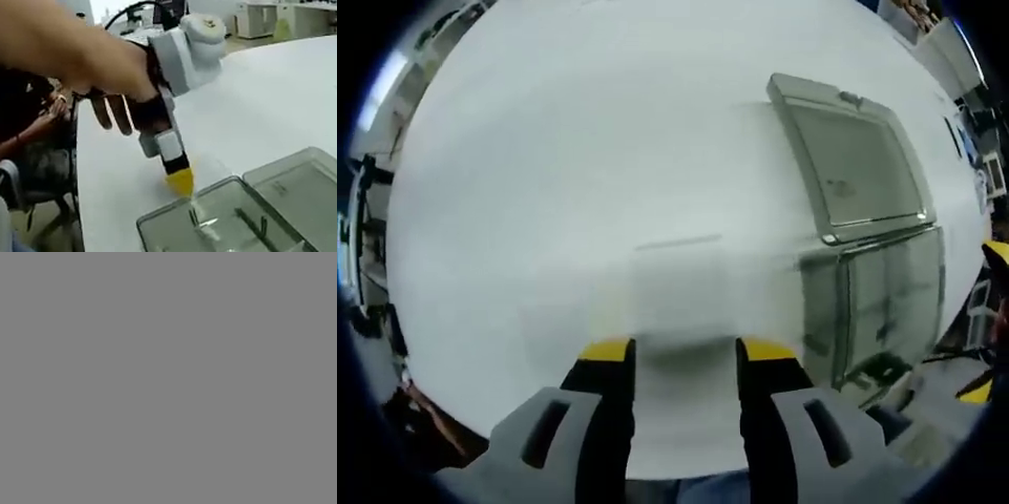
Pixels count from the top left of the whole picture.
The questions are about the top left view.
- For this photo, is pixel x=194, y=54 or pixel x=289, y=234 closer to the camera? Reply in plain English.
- Pixel x=289, y=234, I think.
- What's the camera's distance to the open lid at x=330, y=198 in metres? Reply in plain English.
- Roughly 0.223m from the viewpoint.
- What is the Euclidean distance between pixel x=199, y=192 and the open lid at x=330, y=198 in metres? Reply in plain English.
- Roughly 0.145m in a straight line.
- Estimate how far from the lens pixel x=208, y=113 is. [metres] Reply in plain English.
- Roughly 0.492m from the viewpoint.
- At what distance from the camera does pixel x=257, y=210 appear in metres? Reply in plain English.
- 0.230m.
